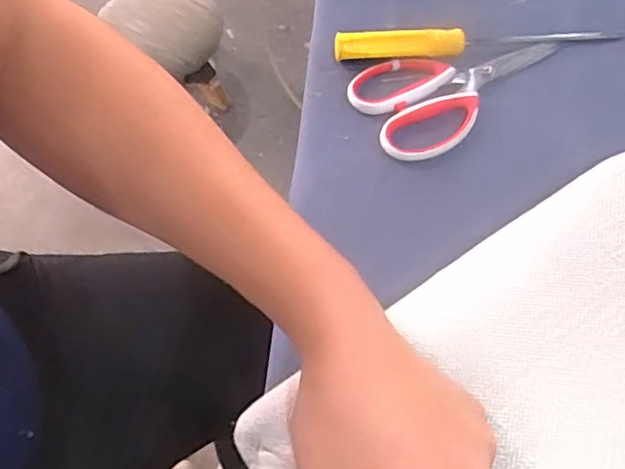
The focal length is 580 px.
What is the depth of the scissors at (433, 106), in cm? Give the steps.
Edges: (352, 78), (549, 56)
Physical size parallel to the image plane ≈ 16.8 cm
Size in pixels = √((549 - 352)² + (78 - 56)²) = 198 px
Distance = focal length × physical size / size in pixels = 580 × 16.8 / 198 = 49.2 cm
